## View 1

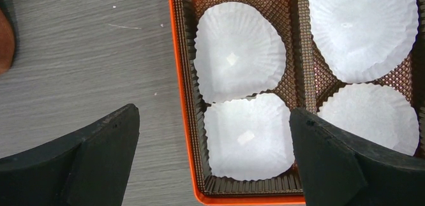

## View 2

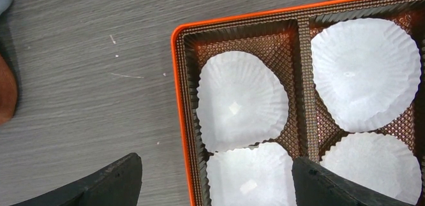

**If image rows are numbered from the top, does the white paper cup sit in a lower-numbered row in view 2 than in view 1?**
No.

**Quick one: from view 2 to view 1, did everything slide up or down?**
Up.

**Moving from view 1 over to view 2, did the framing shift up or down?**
Up.

